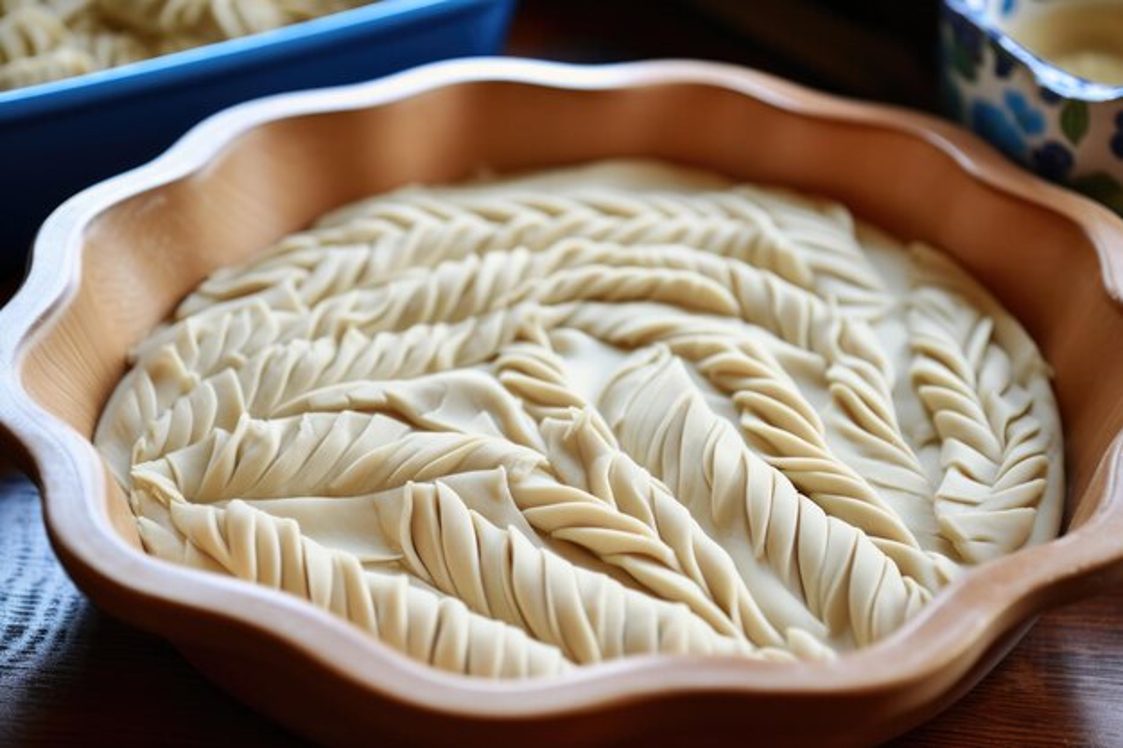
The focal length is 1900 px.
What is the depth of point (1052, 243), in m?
0.477
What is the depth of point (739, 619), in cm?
40.5
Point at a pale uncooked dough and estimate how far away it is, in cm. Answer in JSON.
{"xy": [592, 420], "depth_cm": 44.3}
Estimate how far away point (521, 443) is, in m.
0.443
